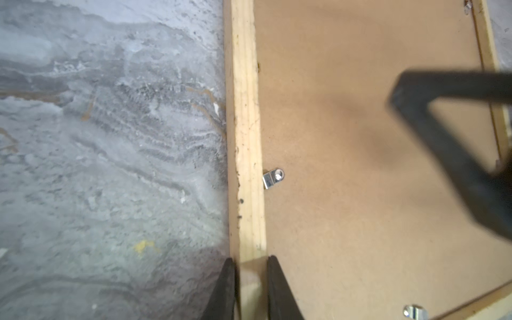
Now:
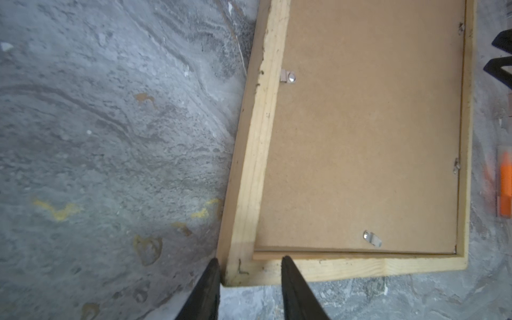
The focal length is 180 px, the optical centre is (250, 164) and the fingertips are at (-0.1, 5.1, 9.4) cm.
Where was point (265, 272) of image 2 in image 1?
out of view
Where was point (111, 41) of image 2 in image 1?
[101, 200]
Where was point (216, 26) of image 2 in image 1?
[205, 135]
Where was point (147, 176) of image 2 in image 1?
out of view
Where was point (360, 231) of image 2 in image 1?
[399, 310]
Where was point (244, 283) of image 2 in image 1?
out of view
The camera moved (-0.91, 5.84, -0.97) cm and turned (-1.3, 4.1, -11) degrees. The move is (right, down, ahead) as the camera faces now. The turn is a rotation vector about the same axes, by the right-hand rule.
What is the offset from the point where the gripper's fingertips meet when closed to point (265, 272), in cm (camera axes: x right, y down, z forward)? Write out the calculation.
In image 1: out of view, so can't triangulate
Depth ≈ 10.1 cm
Right of the camera ≈ 0.8 cm
Down from the camera ≈ 5.6 cm
Offset = (right, down, depth) - fingertips = (0.8, 5.6, 10.1) - (-0.1, 5.1, 9.4) = (0.9, 0.5, 0.7) cm
Between the fingers? yes
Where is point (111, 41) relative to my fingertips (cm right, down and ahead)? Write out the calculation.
In image 1: (101, 200)
Lens distortion: small
Without the rotation = (101, 200) rotated by (1.3, -4.1, 11) degrees = (74, 166)
Parallax in y = 166 - 41 = 125 px
Pixels from centre = 166 - 164 = 2 px
Depth = (focal length · move down - pixels from centre · move ahead) / parallax = (180 · 5.84 - 2 · (-0.97)) / 125 = (1051.2 - (-1.94)) / 125 = 1053.14 / 125 = 8.4 cm
Right of the camera ≈ -6.5 cm
Down from the camera ≈ -5.4 cm
Offset = (right, down, depth) - fingertips = (-6.5, -5.4, 8.4) - (-0.1, 5.1, 9.4) = (-6.4, -10.5, -1.0) cm
Between the fingers? no
